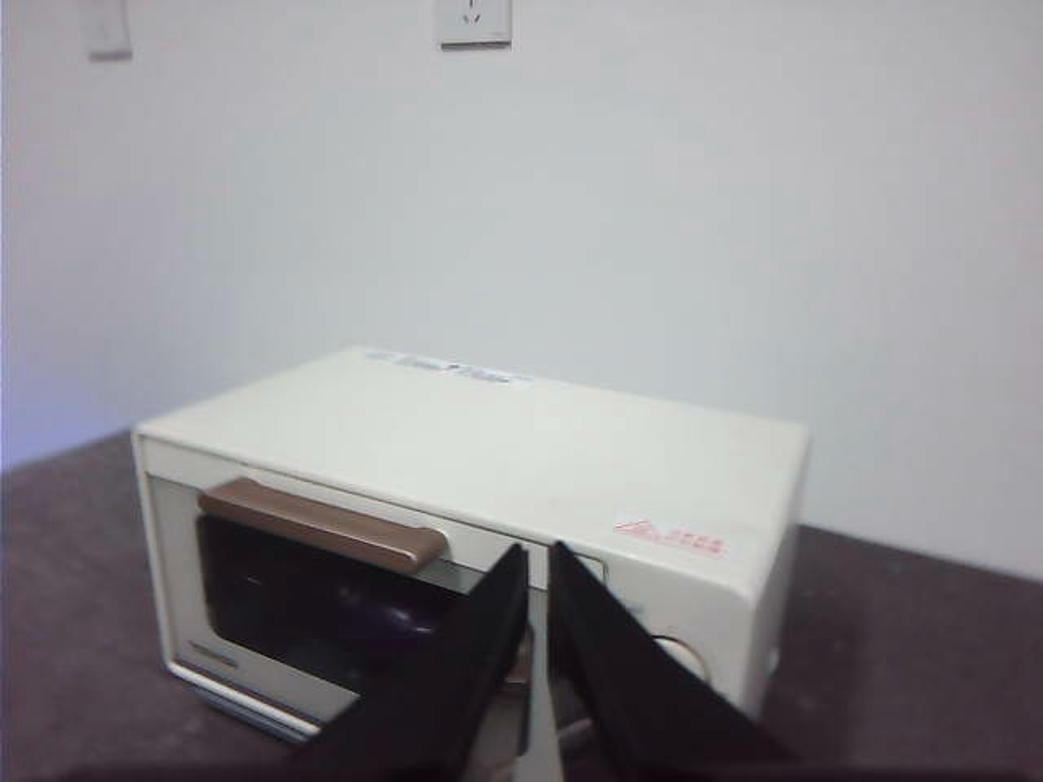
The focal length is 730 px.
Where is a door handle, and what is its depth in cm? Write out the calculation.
Pixel: (318, 525)
Edges: (316, 545), (327, 504)
Apparent size = sqrt((327 - 316)^2 + (545 - 504)^2) = 42 px
Physical size ≈ 2.2 cm
Depth = focal length * physical size / apparent size = 730 * 2.2 / 42 = 38.2 cm
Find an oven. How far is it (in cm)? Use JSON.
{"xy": [538, 442], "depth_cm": 42.8}
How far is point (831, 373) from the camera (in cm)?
71.5
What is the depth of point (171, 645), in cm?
49.0
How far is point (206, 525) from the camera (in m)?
0.438
